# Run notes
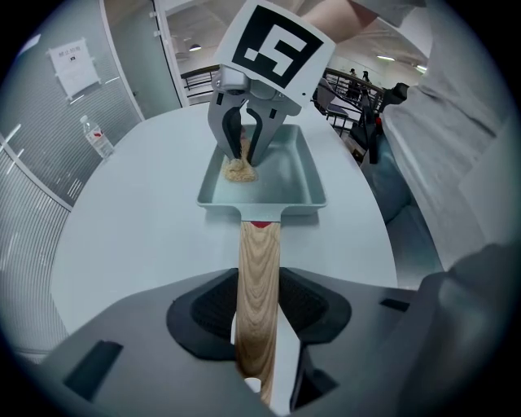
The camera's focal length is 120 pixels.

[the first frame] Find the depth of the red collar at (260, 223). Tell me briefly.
Somewhere near 0.124m.

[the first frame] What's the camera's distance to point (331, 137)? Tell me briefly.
Its depth is about 0.277m.

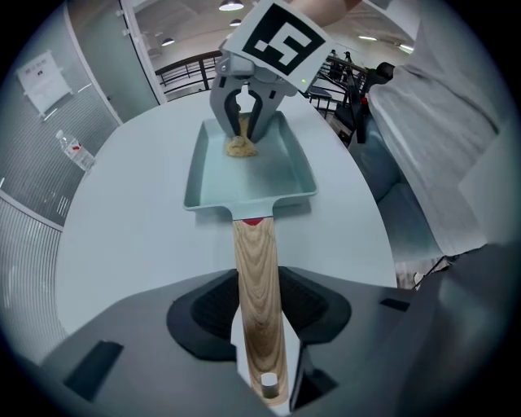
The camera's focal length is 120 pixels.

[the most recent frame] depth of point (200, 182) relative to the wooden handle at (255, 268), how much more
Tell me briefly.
0.081m.

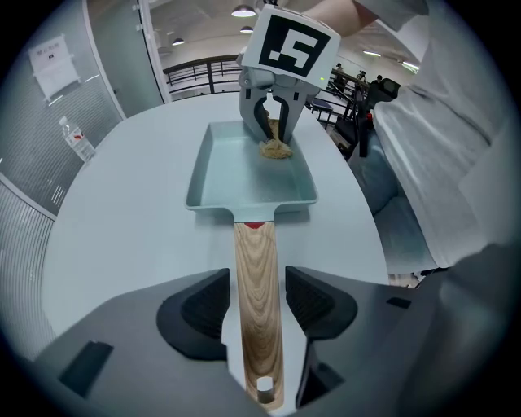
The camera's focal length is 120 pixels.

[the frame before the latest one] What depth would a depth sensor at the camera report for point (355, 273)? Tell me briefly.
Depth: 0.131m.

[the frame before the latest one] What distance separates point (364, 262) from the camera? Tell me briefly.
It's 0.137m away.

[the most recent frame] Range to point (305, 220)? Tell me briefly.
That's 0.173m.

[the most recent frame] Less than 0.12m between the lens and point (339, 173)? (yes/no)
No.

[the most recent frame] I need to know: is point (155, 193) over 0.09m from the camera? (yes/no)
Yes.

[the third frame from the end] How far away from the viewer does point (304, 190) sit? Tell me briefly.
I'd estimate 0.194m.

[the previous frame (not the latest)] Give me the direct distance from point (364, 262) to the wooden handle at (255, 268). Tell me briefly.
Approximately 0.163m.

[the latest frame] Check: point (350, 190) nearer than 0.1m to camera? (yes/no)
No.

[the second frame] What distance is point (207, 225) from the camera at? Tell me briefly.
0.160m.

